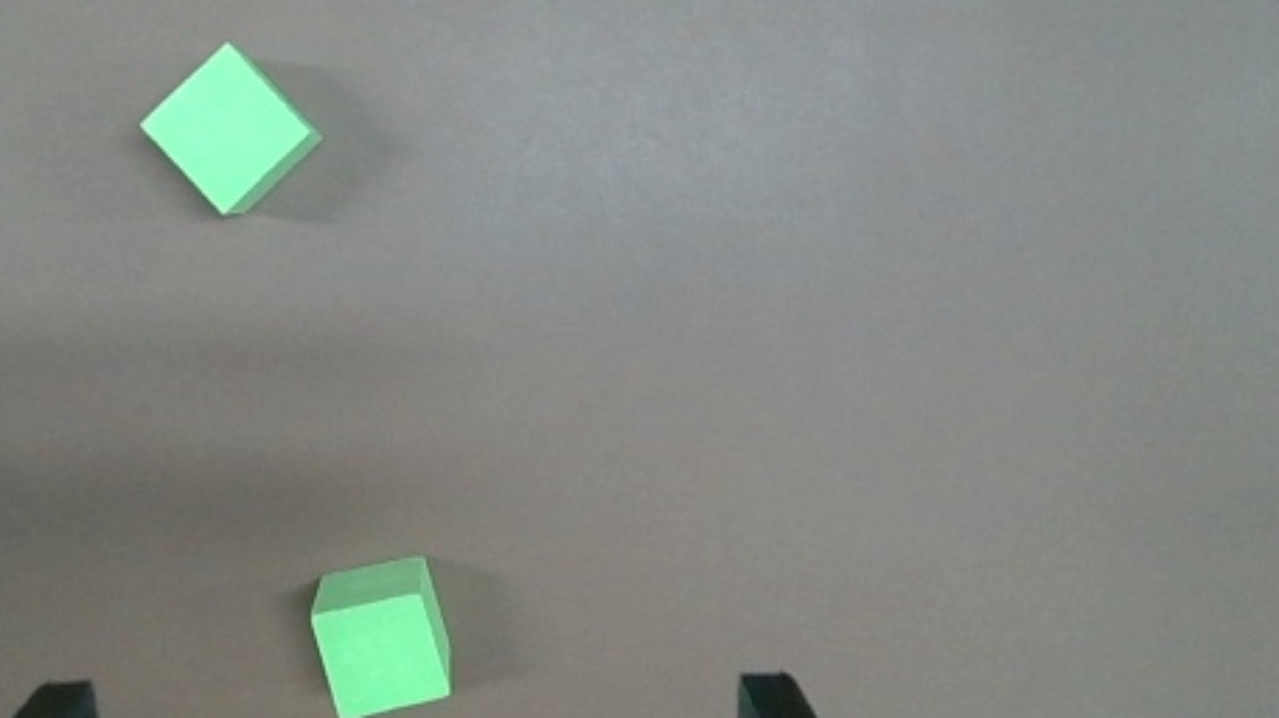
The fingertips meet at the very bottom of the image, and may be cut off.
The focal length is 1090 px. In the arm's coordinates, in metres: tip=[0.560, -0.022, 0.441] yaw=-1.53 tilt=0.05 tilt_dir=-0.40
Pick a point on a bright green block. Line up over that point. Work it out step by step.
Bright green block: at (228, 130)
Going straight down, the gripper lands at: (451, 345)
Gap right in the image ~ -0.107 m
Gap up in the image ~ 0.115 m
Image right, in the arm's axes = (cos(yaw), sin(yaw)) = (cos(-1.53), sin(-1.53)) = (0.041, -0.999)
Image up, in the arm's axes = (-sin(yaw), cos(yaw)) = (0.999, 0.041)
Move = gap right * image right + gap up * image up = -0.107 * (0.041, -0.999) + 0.115 * (0.999, 0.041) = (0.110, 0.112) m
Goal = tip + move = (0.560, -0.022) + (0.110, 0.112) = (0.670, 0.090) m
Distance to move = sqrt(0.110**2 + 0.112**2) = 0.157 m
Lined up to begin with (within 0.02 m)? 0.157 >= 0.02, so no
